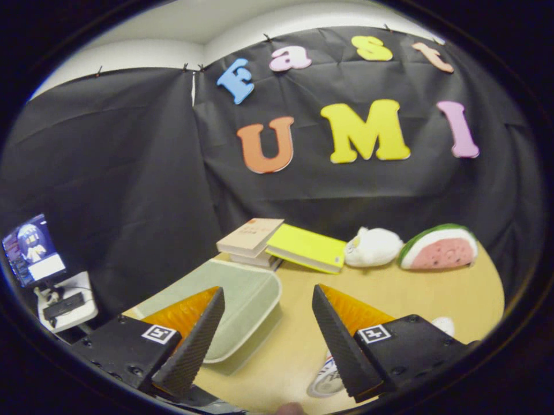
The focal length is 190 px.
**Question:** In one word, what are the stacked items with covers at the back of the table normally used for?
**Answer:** Reading

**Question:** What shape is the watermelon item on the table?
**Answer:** It is roughly a half circle, like a cut slice.

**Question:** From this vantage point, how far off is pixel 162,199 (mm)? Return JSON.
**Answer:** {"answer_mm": 865}

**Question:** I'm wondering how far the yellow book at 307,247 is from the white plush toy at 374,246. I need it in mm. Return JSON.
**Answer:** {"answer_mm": 211}

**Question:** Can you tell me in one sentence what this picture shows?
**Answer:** A wide-angle view past two gripper fingers shows a wooden table with a bin, books and plush items in front of a black curtain decorated with colourful letters.

